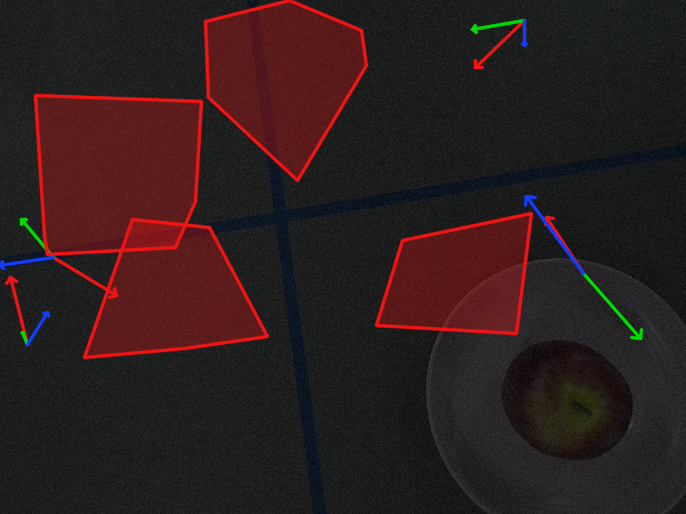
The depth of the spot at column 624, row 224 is forty centimetres.
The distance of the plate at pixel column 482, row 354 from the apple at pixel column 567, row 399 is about eight centimetres.
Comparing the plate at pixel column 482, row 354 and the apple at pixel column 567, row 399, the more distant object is the plate.
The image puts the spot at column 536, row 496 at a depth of thirty-seven centimetres.
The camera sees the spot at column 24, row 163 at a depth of forty-five centimetres.
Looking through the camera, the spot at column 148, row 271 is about forty-three centimetres away.
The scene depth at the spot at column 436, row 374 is thirty-eight centimetres.
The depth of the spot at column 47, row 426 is forty-one centimetres.
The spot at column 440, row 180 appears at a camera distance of forty-two centimetres.
